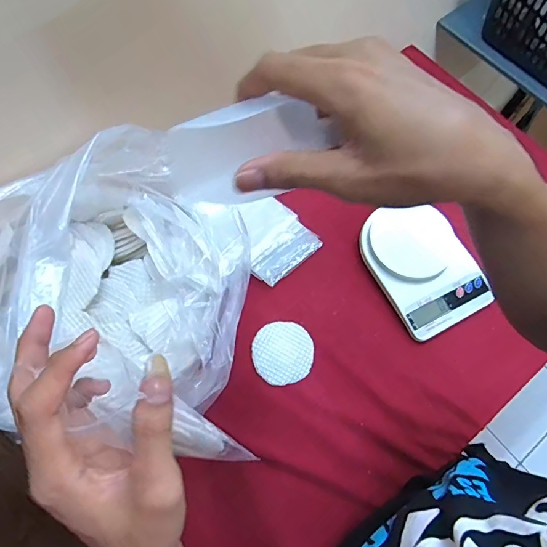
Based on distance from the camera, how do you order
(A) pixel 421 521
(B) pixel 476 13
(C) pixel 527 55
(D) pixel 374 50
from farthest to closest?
(B) pixel 476 13 > (C) pixel 527 55 > (A) pixel 421 521 > (D) pixel 374 50

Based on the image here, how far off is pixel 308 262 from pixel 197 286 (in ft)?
0.703

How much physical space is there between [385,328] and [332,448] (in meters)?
0.167

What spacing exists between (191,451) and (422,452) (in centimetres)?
32.8

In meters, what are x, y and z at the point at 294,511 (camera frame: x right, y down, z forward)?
(0.023, 0.262, 0.454)

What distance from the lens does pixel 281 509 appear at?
0.452 m

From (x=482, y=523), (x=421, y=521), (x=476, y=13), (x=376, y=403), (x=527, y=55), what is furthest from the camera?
(x=476, y=13)

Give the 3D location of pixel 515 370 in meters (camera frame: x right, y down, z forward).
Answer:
(0.300, 0.120, 0.513)

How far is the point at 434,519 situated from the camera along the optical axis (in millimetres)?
304

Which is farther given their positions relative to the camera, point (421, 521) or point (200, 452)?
point (421, 521)

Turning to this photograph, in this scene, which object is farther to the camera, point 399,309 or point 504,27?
point 504,27

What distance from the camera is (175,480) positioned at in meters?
0.211

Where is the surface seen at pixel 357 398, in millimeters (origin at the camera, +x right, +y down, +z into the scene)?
(104, 155, 512)

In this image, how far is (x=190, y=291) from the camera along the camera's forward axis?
399 millimetres

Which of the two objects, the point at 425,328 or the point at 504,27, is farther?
the point at 504,27

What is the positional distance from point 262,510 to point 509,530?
10.55 inches

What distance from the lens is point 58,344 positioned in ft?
1.308

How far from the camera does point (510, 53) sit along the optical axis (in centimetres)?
68.2

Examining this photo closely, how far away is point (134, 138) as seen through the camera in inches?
15.18

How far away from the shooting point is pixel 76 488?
20.3 centimetres

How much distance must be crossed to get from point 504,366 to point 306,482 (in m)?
0.283

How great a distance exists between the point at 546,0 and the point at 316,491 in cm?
73.1

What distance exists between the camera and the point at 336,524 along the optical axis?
18.06 inches
